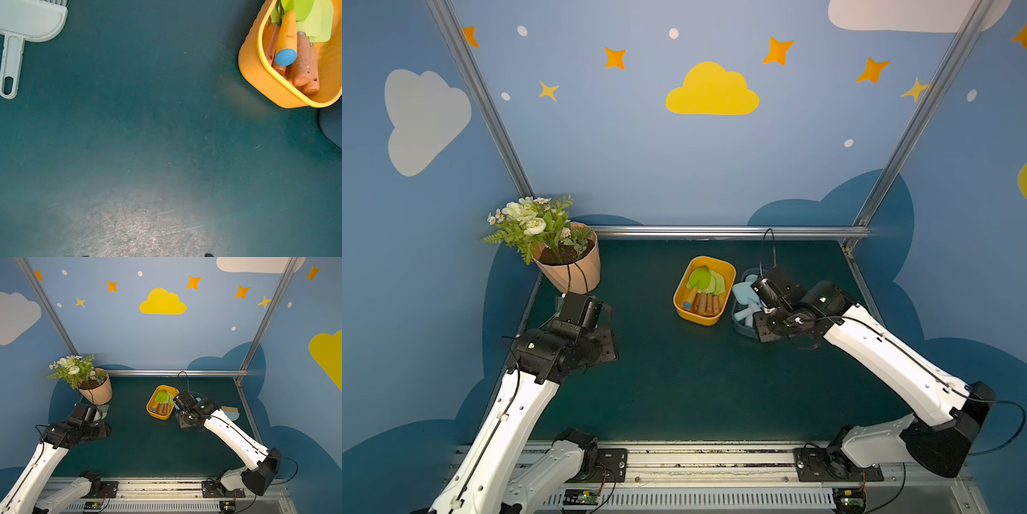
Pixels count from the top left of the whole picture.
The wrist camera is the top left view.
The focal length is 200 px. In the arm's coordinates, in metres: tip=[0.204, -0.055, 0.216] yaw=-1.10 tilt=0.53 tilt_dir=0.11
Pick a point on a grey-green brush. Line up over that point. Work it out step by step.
Grey-green brush: at (17, 13)
Going straight down, the gripper lands at: (119, 180)
Error right in the image ≈ -0.135 m
Error up in the image ≈ 0.216 m
Image right, in the arm's axes = (cos(yaw), sin(yaw)) = (cos(-1.10), sin(-1.10)) = (0.454, -0.891)
Image up, in the arm's axes = (-sin(yaw), cos(yaw)) = (0.891, 0.454)
Move = error right × image right + error up × image up = -0.135 × (0.454, -0.891) + 0.216 × (0.891, 0.454) = (0.131, 0.218) m
Target = tip + move = (0.204, -0.055) + (0.131, 0.218) = (0.335, 0.163) m
Distance to move = √(0.131² + 0.218²) = 0.254 m
Already lined up (within 0.02 m)? 0.254 ≥ 0.02, so no
